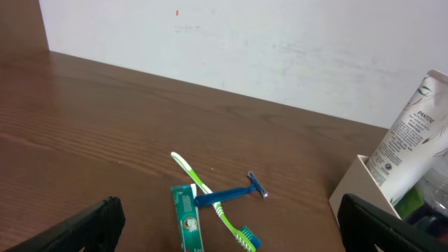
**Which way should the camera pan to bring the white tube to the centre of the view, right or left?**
Right.

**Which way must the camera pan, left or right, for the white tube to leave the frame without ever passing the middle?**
Left.

